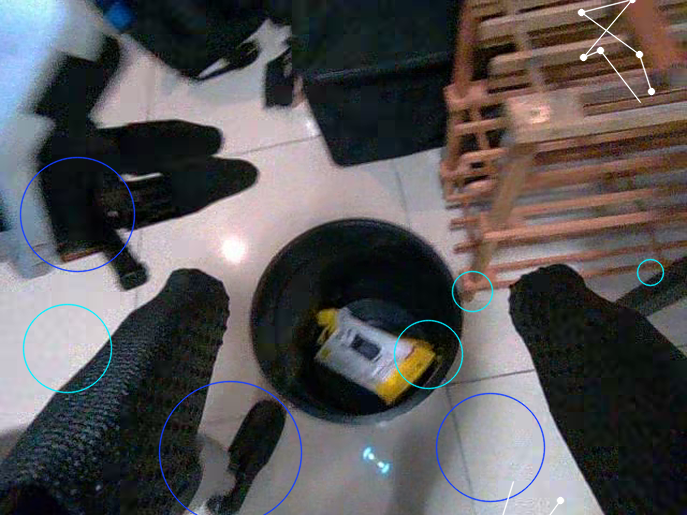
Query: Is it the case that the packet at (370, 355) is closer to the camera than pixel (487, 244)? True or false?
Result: false
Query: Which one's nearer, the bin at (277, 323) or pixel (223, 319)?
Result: pixel (223, 319)
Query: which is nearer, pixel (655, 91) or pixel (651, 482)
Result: pixel (651, 482)
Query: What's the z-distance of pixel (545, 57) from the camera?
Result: 327 millimetres
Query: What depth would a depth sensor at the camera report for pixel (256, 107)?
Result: 901 millimetres
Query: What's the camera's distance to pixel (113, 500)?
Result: 56 millimetres
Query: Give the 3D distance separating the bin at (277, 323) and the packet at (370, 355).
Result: 162 millimetres
